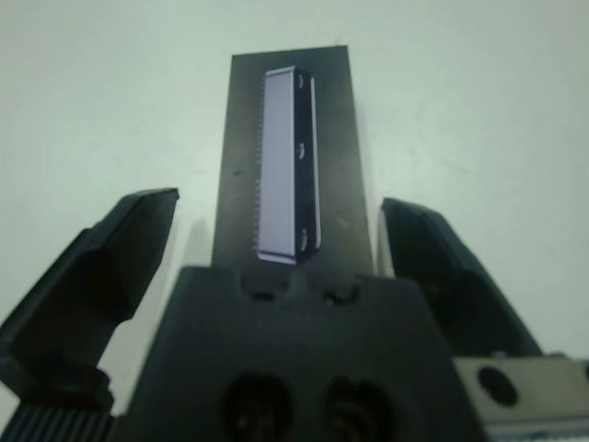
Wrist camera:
Operator: How far do you reckon the point at (271, 115) is from the point at (242, 29), in centimetres? Digits only.
Robot: 8.8
Operator: How far do you reckon the point at (335, 181) is from the point at (412, 163), in centimetres? Digits only.
Robot: 4.7
Operator: How far do you reckon the point at (288, 101) is from the point at (123, 83), in centimetres? Digits only.
Robot: 11.5
Operator: The point at (242, 29) nearer to the lens than the point at (335, 181)?
Robot: no
Operator: Which of these is closer to the viewer: the point at (123, 83) or the point at (271, 115)?
Robot: point at (271, 115)
Operator: What's the depth to the point at (342, 113), in centimetres? Digits only.
Robot: 11.1
